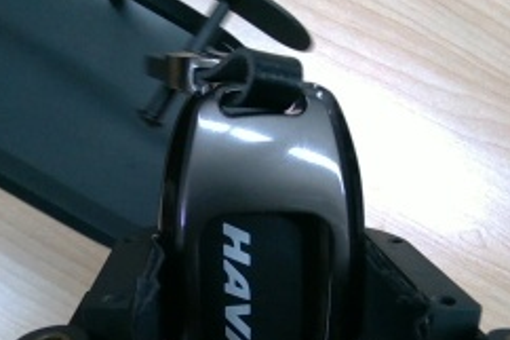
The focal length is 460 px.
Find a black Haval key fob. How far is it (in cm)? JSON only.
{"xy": [260, 210], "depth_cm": 8.7}
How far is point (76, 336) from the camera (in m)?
0.070
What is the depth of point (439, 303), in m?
0.073
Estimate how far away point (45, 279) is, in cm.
32.6
